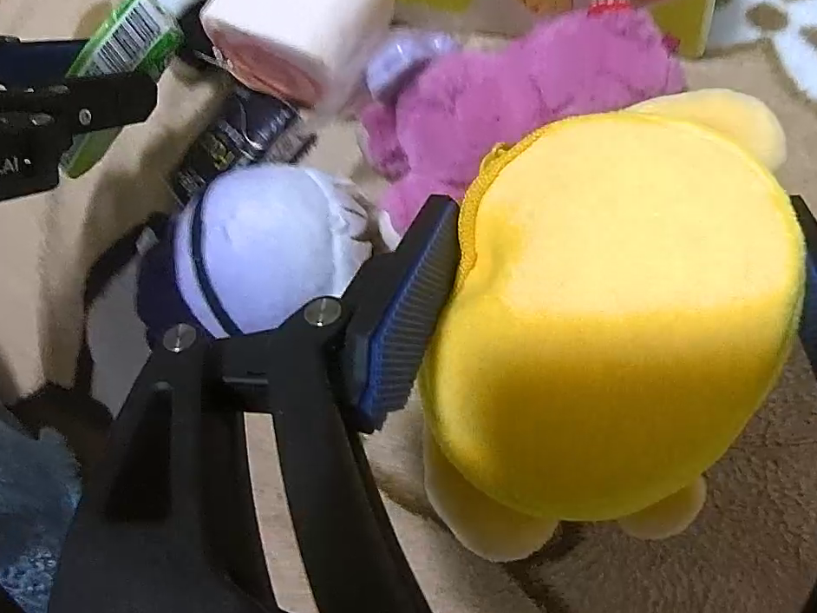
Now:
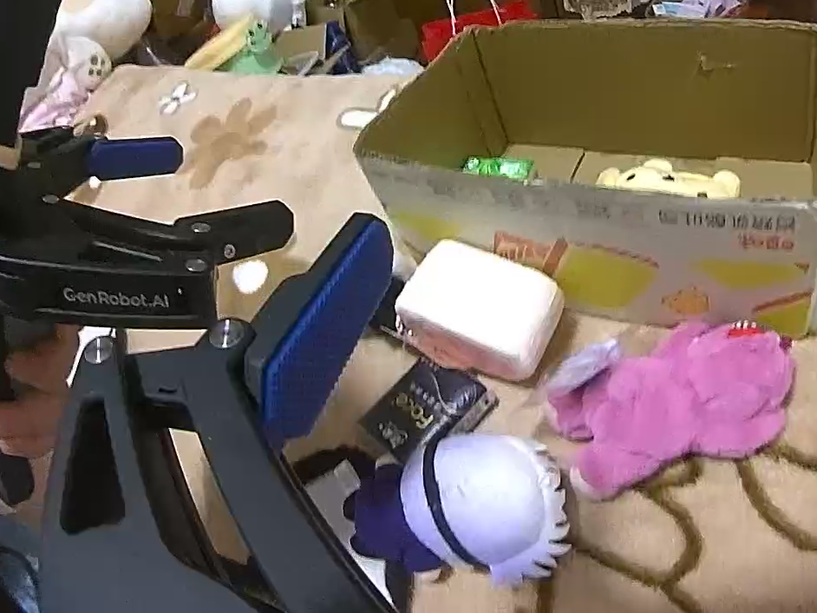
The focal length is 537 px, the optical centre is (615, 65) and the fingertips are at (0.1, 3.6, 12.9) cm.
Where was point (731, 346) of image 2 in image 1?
[591, 27]
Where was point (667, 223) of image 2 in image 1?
out of view
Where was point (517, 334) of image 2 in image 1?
[319, 26]
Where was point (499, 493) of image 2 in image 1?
[270, 231]
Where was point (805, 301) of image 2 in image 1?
out of view
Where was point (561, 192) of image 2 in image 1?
out of view
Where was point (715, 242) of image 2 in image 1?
out of view
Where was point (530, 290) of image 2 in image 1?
out of view
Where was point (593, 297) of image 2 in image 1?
out of view
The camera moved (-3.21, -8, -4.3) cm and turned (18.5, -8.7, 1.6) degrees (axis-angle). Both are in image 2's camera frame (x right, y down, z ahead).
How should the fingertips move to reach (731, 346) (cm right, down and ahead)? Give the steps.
In image 1: (591, 27)
Lens distortion: too large to triangulate
Depth ~ 20.6 cm
Right of the camera ~ 5.0 cm
Down from the camera ~ 12.2 cm
Offset = (right, down, depth) - fingertips = (5.0, 12.2, 20.6) - (0.1, 3.6, 12.9) = (4.9, 8.6, 7.7) cm
Between the fingers? no
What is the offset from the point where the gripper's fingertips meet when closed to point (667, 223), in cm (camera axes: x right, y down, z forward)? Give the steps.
In image 1: out of view, so can't triangulate
Depth ~ 21.7 cm
Right of the camera ~ 2.2 cm
Down from the camera ~ 6.6 cm
Offset = (right, down, depth) - fingertips = (2.2, 6.6, 21.7) - (0.1, 3.6, 12.9) = (2.1, 3.0, 8.8) cm
Between the fingers? no
